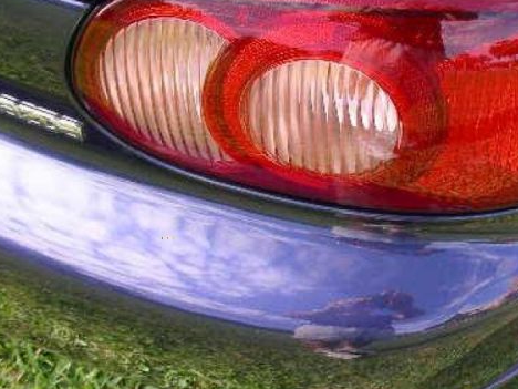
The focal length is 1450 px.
[request] Could you tell me how long the circular reverse light lens near (x=321, y=118) is in the real world? No need to be exact.
[reply] About 4 inches, I think.
